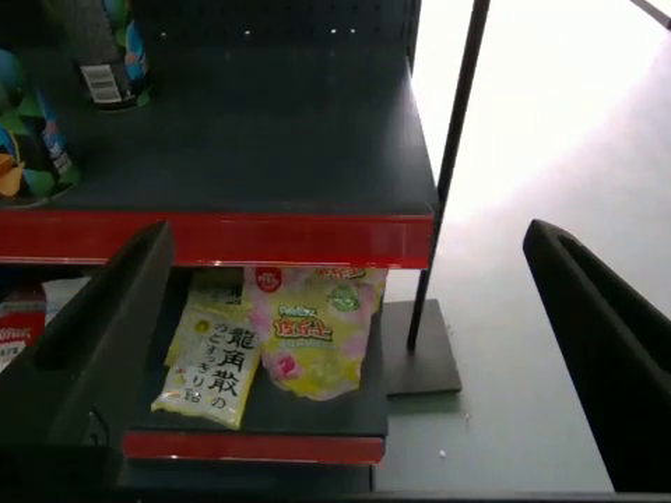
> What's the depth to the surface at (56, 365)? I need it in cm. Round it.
8 cm
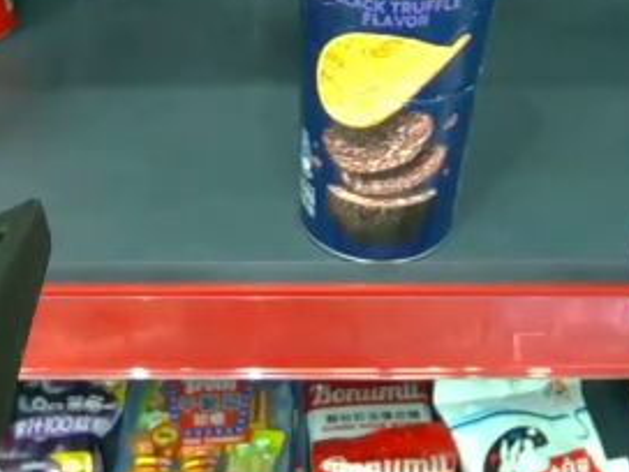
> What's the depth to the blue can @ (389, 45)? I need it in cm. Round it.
24 cm
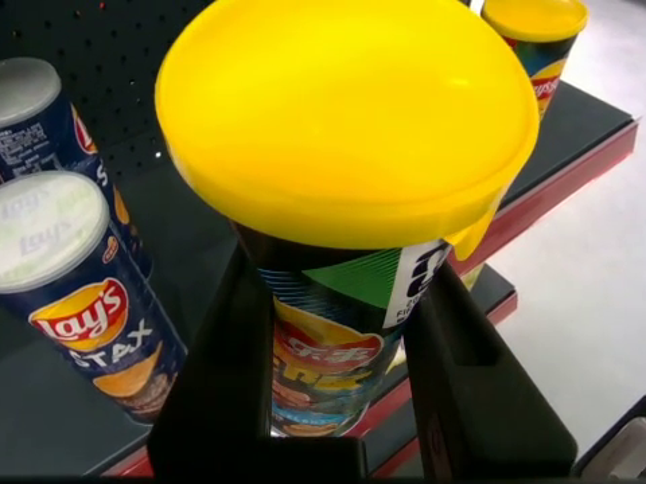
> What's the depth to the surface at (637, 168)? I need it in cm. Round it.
188 cm
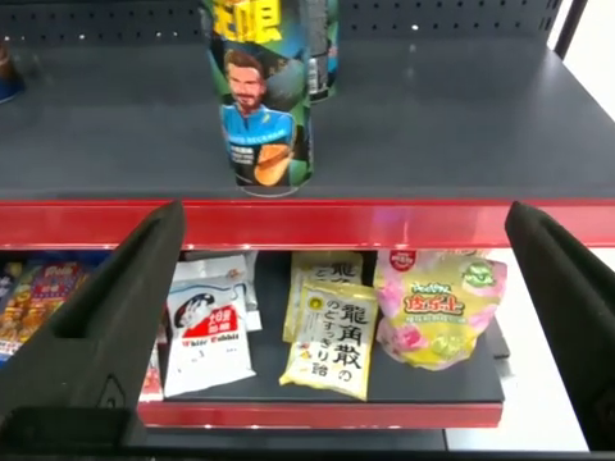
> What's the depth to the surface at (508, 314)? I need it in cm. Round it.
124 cm
